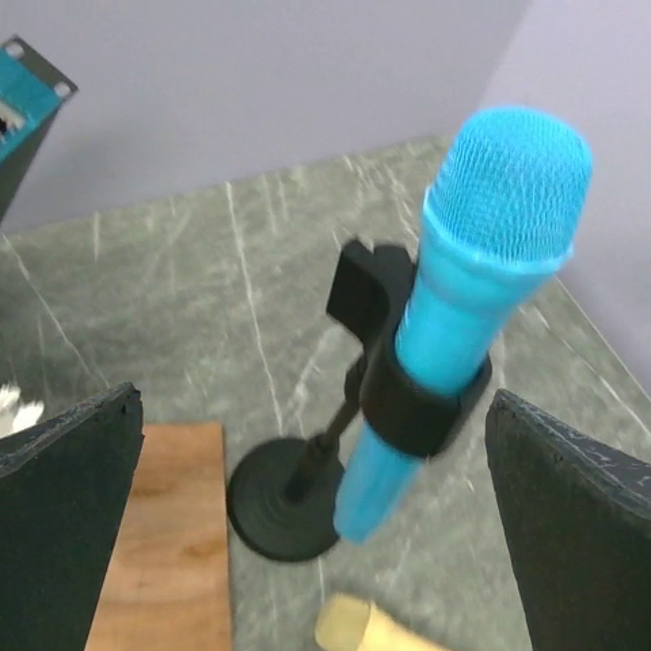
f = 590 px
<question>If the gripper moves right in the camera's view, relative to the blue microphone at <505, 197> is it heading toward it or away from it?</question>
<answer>toward it</answer>
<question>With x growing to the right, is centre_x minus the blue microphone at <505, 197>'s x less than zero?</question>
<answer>yes</answer>
